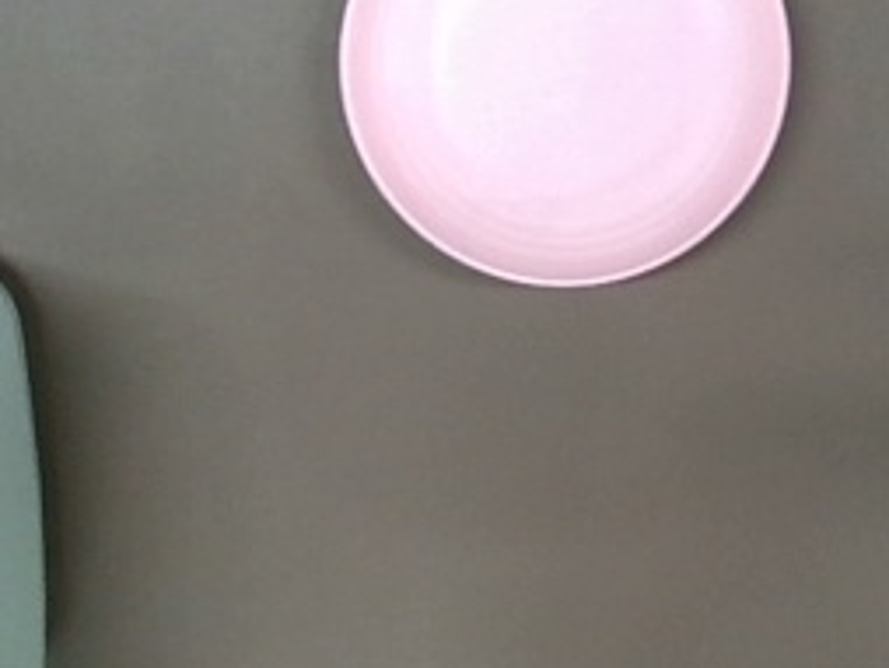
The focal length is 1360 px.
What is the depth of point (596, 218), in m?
0.629
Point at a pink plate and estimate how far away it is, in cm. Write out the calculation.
Position in the image: (568, 22)
Opposite edges: (341, 61), (789, 61)
Size in pixels = 789 - 341 = 448 px
Real size ≈ 20.0 cm
Distance = focal length * real size / size in pixels = 1360 * 20.0 / 448 = 60.7 cm
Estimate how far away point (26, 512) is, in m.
0.633
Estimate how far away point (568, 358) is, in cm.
65.0
